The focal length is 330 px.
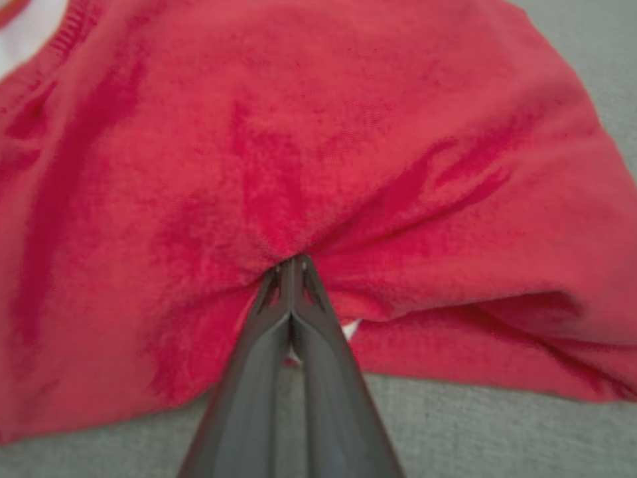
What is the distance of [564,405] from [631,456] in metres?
0.020

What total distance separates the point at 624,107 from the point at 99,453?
247 millimetres

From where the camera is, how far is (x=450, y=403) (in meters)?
0.092

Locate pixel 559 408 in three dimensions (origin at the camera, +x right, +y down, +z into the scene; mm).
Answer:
(65, 46, 95)

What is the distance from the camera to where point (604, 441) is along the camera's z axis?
3.65 inches

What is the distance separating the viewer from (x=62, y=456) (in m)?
0.085

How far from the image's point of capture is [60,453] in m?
0.085

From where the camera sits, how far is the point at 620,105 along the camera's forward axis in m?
0.160

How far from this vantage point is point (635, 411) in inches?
3.86

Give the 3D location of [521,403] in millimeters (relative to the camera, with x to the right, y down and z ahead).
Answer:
(55, 45, 95)

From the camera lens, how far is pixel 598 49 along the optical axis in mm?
183

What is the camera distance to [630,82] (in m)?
0.172

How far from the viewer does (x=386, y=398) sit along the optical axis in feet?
0.304

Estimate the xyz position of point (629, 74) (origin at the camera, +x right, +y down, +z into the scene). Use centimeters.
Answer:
(15.7, -8.3, 17.6)
